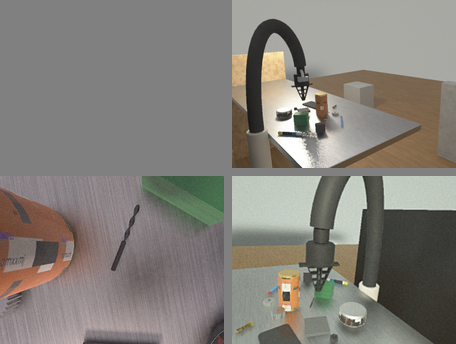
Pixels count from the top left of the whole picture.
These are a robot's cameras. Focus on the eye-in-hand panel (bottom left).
Query: Q: distance between the point at 77,236 and the point at 136,293?
1: 14.2 cm
2: 7.0 cm
Result: 2
Query: What's the straight distance from the point at 136,239 over to the point at 109,283?
1: 7.9 cm
2: 4.4 cm
Result: 2
Query: Give me the range from the camera to the point at 109,283.
1: 133.7 cm
2: 71.2 cm
3: 20.2 cm
4: 37.9 cm
Result: 3
